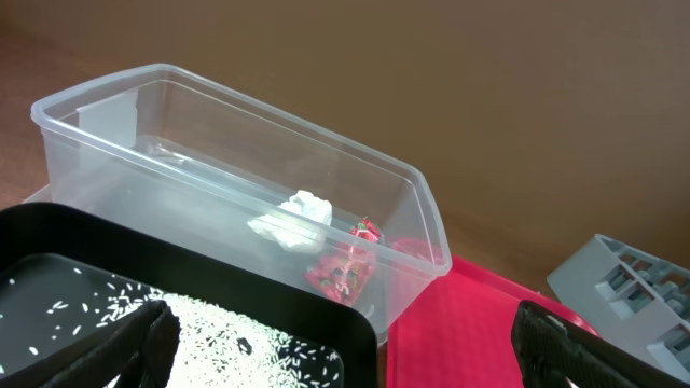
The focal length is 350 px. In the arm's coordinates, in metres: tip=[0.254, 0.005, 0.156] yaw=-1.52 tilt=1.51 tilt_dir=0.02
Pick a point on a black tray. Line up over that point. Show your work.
Black tray: pixel (58, 240)
Going straight down, the gripper lands: below the image
Error right in the image ≈ -0.161 m
Error up in the image ≈ 0.137 m
Image right, in the arm's axes = (cos(yaw), sin(yaw)) = (cos(-1.52), sin(-1.52)) = (0.051, -0.999)
Image up, in the arm's axes = (-sin(yaw), cos(yaw)) = (0.999, 0.051)
Move = error right × image right + error up × image up = -0.161 × (0.051, -0.999) + 0.137 × (0.999, 0.051) = (0.129, 0.168) m
Target = tip + move = (0.254, 0.005) + (0.129, 0.168) = (0.383, 0.173) m
Distance to move = √(0.129² + 0.168²) = 0.212 m
Already lined up (within 0.02 m)? 0.212 ≥ 0.02, so no
